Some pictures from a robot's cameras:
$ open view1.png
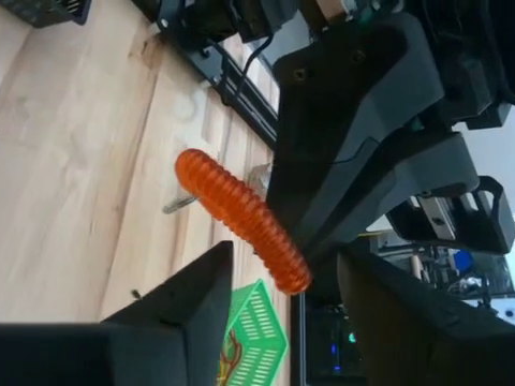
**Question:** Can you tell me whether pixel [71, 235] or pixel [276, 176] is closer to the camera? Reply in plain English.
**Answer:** Pixel [276, 176] is closer.

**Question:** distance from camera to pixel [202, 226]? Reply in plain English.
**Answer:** Pixel [202, 226] sits about 0.458 m away.

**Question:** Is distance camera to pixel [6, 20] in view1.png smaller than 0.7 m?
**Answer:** yes

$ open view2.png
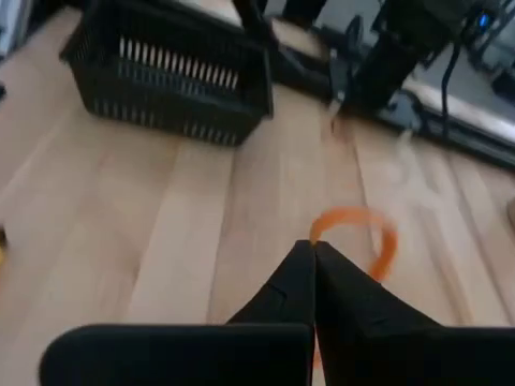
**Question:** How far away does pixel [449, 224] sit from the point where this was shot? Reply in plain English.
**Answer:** It's about 0.366 m away.

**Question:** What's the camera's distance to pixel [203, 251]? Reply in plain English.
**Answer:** The camera is 0.246 m from pixel [203, 251].

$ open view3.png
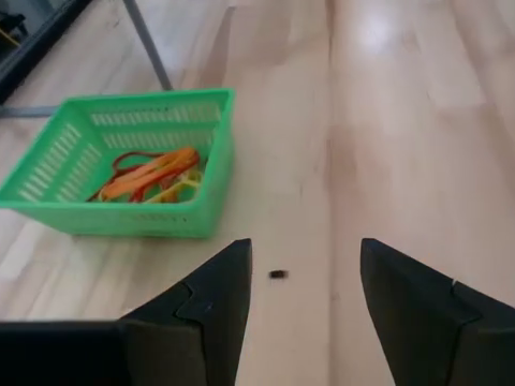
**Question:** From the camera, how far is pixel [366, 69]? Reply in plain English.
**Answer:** Approximately 0.343 m.

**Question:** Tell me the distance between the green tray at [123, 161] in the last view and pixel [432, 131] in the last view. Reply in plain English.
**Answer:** approx 0.271 m

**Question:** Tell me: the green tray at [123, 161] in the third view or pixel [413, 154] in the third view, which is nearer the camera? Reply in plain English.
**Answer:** The nearer one is pixel [413, 154] in the third view.

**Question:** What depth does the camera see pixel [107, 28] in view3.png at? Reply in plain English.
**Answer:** The camera is 0.514 m from pixel [107, 28] in view3.png.

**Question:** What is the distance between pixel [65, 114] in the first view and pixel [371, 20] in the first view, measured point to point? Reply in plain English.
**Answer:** My estimate is 0.301 m.

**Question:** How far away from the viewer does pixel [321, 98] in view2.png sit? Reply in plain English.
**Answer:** Estimated at 0.432 m.

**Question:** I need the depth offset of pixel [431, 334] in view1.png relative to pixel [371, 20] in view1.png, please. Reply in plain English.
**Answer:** Approximately -0.042 m.

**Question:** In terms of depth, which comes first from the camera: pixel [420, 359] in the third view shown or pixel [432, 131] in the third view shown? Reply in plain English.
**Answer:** I'd say pixel [420, 359] in the third view shown.

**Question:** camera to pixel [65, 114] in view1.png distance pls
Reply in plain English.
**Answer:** Close to 0.319 m.

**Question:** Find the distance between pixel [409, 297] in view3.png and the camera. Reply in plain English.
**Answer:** The camera is 0.073 m from pixel [409, 297] in view3.png.

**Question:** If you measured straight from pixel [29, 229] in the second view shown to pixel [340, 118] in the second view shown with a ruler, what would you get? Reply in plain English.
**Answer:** Estimated: 0.337 m.

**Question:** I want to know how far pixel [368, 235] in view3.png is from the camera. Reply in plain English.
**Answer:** Around 0.232 m.

